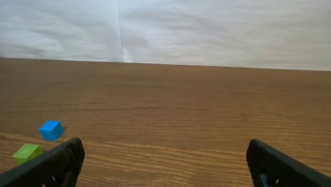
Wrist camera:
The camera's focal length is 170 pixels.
How far is the green cube near (26, 152) from the end of the gripper fingers? Reply in plain English.
Straight-line range from the fingertips to the green cube near (26, 152): 0.285 m.

how far left-right is the blue cube near (51, 129) relative to the hand
Answer in a sentence.
The arm's lateral step to align the jaws with the blue cube near (51, 129) is 0.217 m to the left.

In gripper-forward terms, how far away is the blue cube near (51, 129) from the tips? Answer in a sentence.
For the fingertips to be even with the blue cube near (51, 129), the arm must advance 0.172 m.

